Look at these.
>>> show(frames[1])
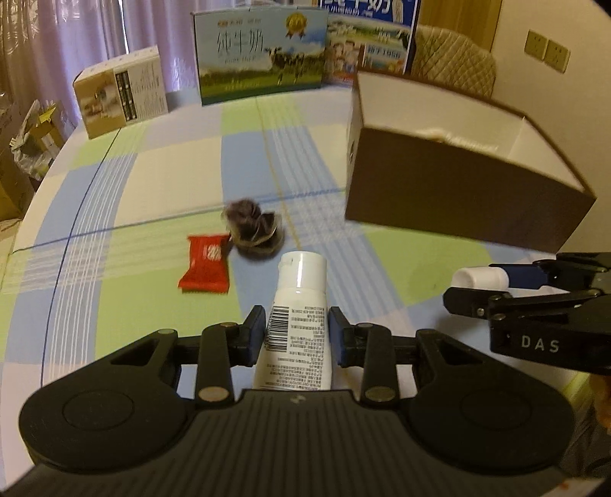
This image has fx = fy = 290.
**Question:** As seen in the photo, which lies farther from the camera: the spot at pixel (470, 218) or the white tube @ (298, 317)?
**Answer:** I'd go with the spot at pixel (470, 218).

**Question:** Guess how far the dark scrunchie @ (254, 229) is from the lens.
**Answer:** I'd estimate 0.263 m.

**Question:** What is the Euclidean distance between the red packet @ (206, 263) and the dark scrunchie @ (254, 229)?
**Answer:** Just about 0.054 m.

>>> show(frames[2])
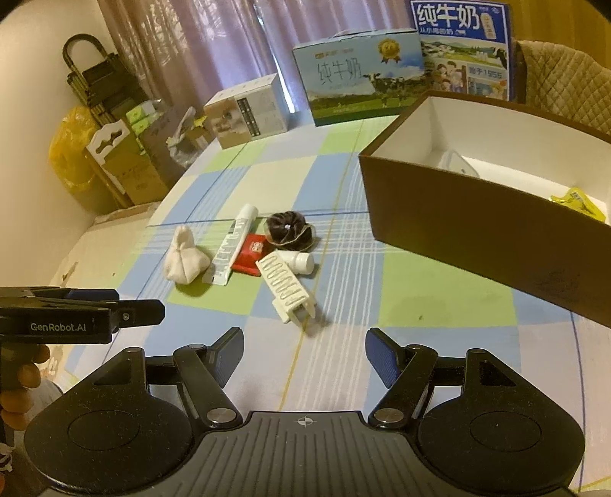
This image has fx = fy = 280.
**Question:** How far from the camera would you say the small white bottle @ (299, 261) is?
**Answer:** 0.329 m.

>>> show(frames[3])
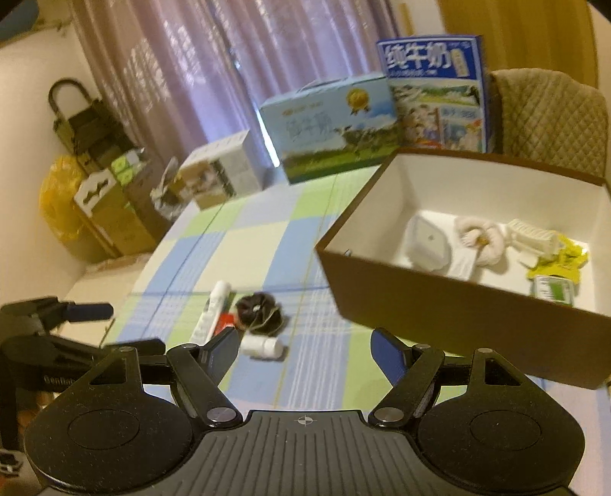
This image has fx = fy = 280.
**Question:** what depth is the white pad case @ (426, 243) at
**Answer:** The white pad case @ (426, 243) sits about 0.343 m away.

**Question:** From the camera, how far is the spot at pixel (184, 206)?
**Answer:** It's roughly 1.196 m from the lens.

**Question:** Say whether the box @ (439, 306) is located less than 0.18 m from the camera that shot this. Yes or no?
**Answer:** No.

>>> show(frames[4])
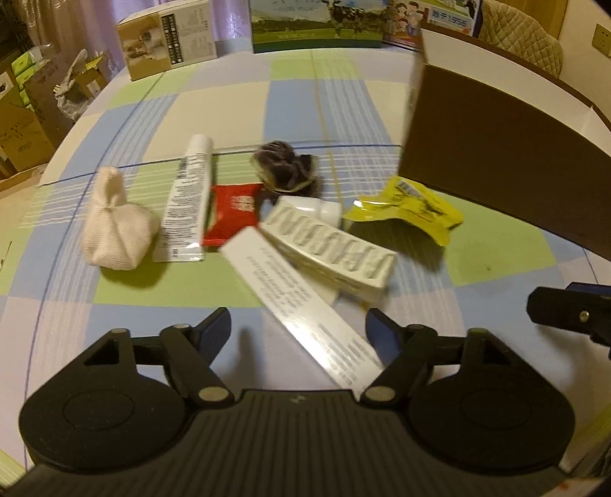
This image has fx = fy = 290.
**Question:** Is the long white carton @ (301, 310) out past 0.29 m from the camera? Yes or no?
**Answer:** No.

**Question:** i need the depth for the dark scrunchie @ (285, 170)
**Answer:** Roughly 0.219 m.

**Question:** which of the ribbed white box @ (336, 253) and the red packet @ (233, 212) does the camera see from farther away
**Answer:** That's the red packet.

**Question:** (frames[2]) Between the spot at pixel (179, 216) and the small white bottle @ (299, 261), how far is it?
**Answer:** 0.333 m or so.

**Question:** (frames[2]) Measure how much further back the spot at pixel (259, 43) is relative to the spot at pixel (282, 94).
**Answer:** About 0.577 m further away.

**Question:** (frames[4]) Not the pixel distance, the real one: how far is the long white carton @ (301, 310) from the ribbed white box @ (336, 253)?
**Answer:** Roughly 0.042 m.

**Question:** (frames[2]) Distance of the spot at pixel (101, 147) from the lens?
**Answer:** About 1.153 m from the camera.

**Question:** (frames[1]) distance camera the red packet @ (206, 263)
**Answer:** Somewhere near 0.253 m.

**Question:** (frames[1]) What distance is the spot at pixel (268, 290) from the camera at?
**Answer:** I'd say 0.260 m.

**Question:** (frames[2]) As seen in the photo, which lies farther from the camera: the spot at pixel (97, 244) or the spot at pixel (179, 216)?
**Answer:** The spot at pixel (97, 244) is farther.

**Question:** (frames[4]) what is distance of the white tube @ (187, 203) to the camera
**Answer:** Around 0.238 m.

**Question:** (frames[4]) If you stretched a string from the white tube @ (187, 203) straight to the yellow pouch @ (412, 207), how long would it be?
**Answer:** I get 0.189 m.

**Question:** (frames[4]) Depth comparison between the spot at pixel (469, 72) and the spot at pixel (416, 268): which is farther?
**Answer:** It would be the spot at pixel (469, 72).

